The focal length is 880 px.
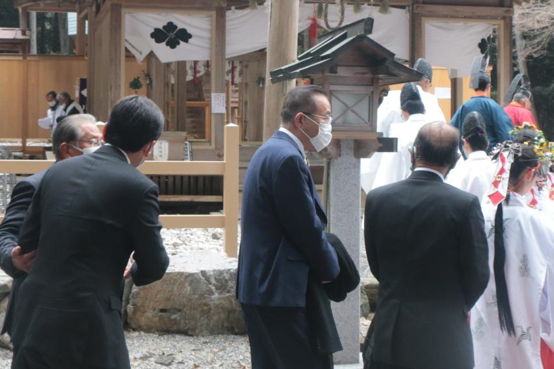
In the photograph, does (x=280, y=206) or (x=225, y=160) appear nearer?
(x=280, y=206)

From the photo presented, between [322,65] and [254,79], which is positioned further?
[254,79]

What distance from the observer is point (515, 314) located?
3.70m

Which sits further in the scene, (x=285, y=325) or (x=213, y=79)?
(x=213, y=79)

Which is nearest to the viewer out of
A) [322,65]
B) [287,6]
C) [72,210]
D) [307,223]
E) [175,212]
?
[72,210]

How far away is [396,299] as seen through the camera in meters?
3.11

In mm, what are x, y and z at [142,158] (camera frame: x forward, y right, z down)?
(3018, -461, -90)

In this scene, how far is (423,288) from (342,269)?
1.57 ft

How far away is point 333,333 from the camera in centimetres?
347

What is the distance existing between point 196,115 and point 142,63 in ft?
5.62

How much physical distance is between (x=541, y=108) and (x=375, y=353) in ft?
86.0

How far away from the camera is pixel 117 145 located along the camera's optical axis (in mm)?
2905

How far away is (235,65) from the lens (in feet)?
40.6

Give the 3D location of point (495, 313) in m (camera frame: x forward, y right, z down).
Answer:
(3.77, 0.93, 0.55)

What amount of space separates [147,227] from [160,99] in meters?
10.7

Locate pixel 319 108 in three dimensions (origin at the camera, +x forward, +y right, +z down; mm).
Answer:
(3505, 172, -308)

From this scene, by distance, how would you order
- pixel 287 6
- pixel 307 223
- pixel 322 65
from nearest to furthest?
1. pixel 307 223
2. pixel 322 65
3. pixel 287 6

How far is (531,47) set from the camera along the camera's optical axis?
2527 cm

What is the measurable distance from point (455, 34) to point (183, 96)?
13.7 feet

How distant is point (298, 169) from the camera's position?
3.34 metres

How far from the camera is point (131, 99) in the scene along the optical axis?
2.88m

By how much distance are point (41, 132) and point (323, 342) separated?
52.9 ft

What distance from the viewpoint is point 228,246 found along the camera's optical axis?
6.40 meters
